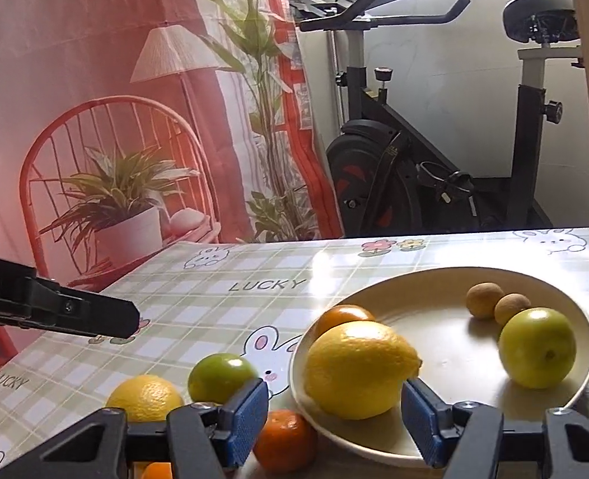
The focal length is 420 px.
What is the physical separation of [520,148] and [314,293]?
728mm

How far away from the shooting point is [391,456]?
0.541 feet

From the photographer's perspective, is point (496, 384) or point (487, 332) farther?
point (487, 332)

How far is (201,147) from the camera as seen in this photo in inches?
34.99

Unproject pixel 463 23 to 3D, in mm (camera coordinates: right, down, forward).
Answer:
(507, -694, 1111)

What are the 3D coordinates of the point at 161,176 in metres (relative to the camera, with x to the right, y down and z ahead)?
(-0.272, -0.132, 0.821)

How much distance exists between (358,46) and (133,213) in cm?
82.0

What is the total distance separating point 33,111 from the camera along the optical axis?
2.103ft

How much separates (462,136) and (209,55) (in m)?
0.864

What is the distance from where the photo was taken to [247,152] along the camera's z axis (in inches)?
40.01

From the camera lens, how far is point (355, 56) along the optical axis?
46.53 inches

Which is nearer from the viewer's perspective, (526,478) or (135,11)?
(526,478)

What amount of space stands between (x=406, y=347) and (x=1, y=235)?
2.345 ft

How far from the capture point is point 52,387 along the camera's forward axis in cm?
35.6

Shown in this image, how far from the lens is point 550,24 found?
649mm

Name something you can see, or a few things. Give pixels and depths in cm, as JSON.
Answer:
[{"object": "yellow-green apple", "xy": [536, 347], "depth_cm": 18.5}, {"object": "green citrus", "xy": [220, 377], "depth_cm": 24.4}, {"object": "lemon", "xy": [357, 368], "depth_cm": 20.2}, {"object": "beige plate", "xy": [418, 294], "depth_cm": 31.8}]

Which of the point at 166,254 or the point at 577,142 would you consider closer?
the point at 166,254

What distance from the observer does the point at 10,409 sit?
0.333 m
